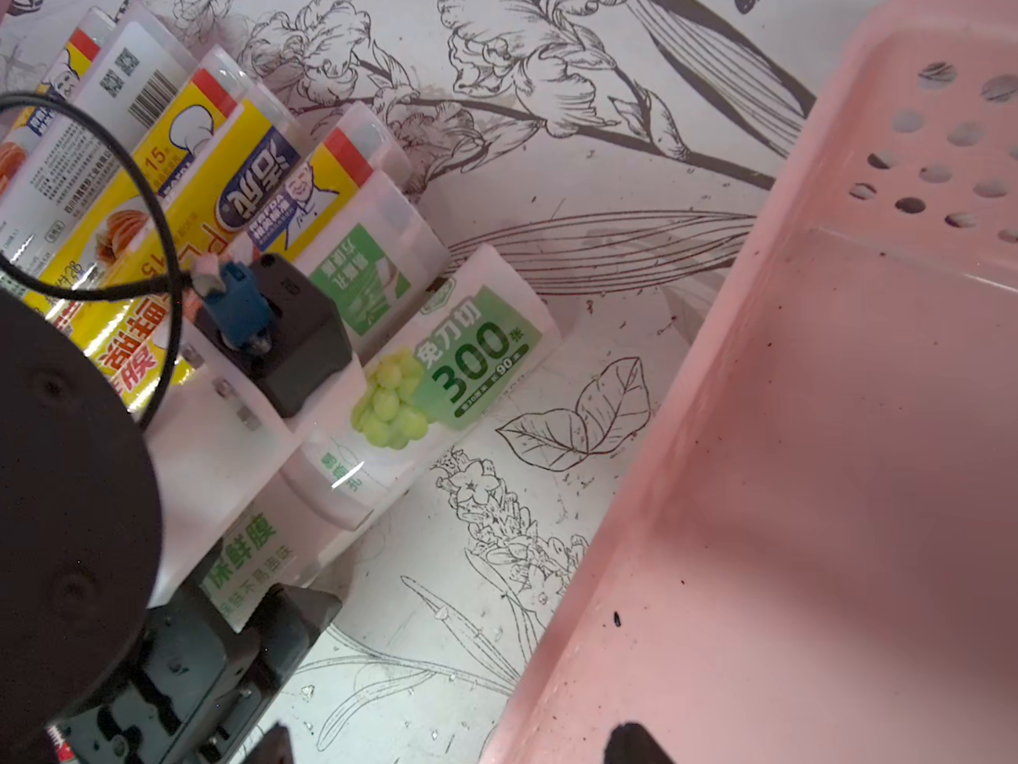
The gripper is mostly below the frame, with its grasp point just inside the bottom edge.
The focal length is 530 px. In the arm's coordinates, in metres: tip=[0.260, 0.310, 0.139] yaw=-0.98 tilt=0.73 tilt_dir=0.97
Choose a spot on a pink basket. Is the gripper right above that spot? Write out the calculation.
Pink basket: pixel (901, 565)
Where the gripper would land: (510, 701)
Offset right in the picture ≈ 0.118 m
Offset up in the picture ≈ 0.034 m
Picture right, in the arm's axes = (cos(yaw), sin(yaw)) = (cos(-0.98), sin(-0.98)) = (0.557, -0.830)
Picture up, in the arm's axes = (-sin(yaw), cos(yaw)) = (0.830, 0.557)
Move = offset right · picture right + offset up · picture up = 0.118 · (0.557, -0.830) + 0.034 · (0.830, 0.557) = (0.094, -0.079) m
Goal = tip + move = (0.260, 0.310) + (0.094, -0.079) = (0.354, 0.231) m
Distance to move = √(0.094² + (-0.079)²) = 0.123 m
Lined up (within 0.02 m)? 0.123 ≥ 0.02, so no
